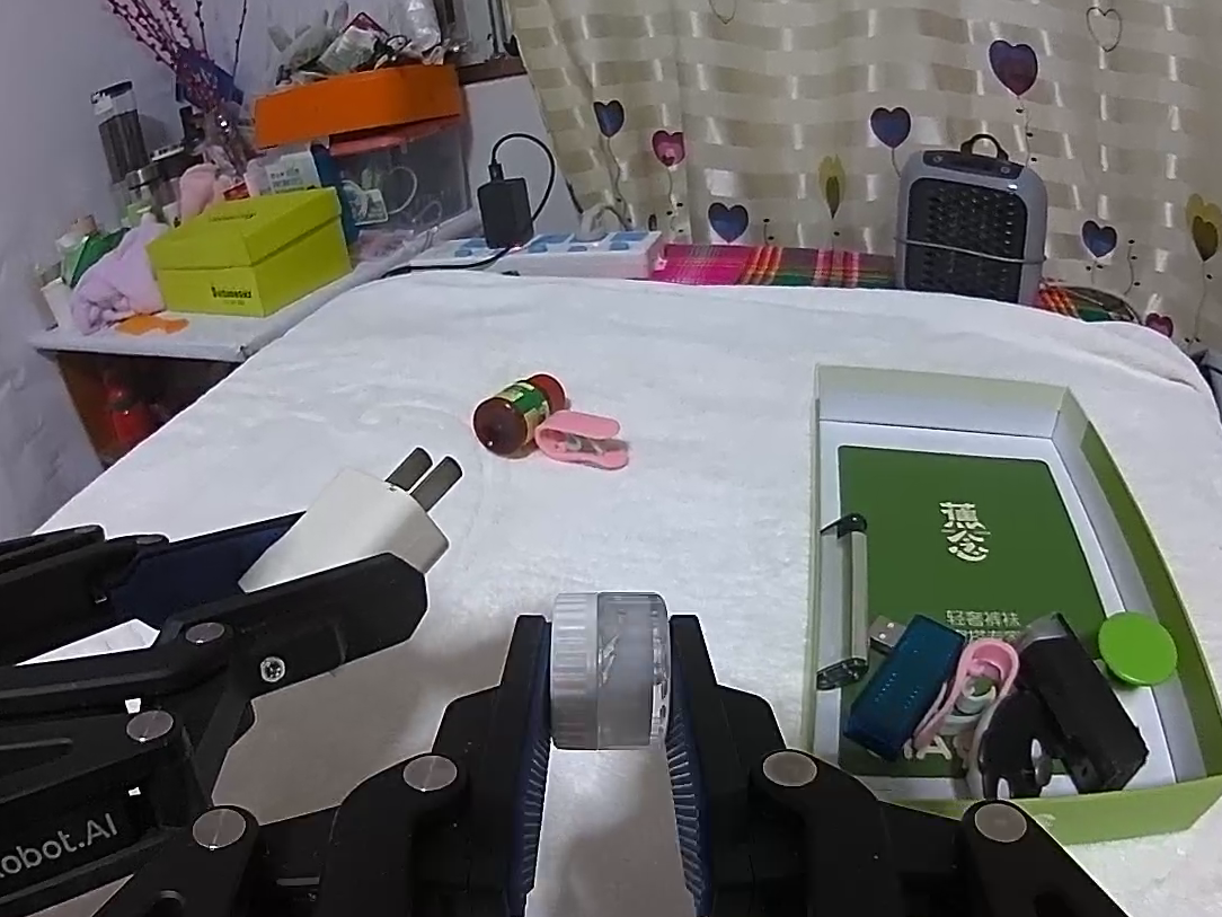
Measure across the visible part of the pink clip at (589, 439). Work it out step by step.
Real size ≈ 5.0 cm
Edge pixels: (537, 430), (628, 447)
Apparent size = sqrt((628 - 537)^2 + (447 - 430)^2) = 93 px
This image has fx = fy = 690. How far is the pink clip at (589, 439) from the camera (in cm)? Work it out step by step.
Depth = focal length * real size / apparent size = 690 * 5.0 / 93 = 37.1 cm
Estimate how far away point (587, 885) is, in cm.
17.9
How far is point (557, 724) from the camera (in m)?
0.102
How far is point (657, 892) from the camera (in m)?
0.174
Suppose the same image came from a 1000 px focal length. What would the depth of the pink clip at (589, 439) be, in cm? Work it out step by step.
Depth = focal length * real size / apparent size = 1000 * 5.0 / 93 = 53.8 cm
